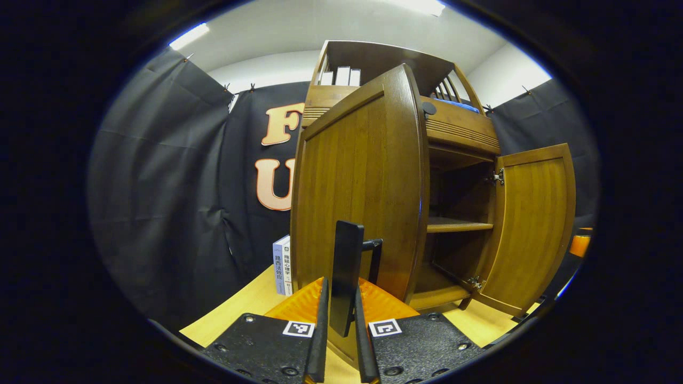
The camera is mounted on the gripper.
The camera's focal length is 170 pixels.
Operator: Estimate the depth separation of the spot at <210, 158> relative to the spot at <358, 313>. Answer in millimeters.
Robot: Approximately 675 mm
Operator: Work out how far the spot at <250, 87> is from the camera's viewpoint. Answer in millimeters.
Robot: Approximately 945 mm
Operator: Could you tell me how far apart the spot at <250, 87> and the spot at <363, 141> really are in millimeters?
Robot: Approximately 1378 mm
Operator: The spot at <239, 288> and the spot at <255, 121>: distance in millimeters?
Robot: Approximately 1219 mm
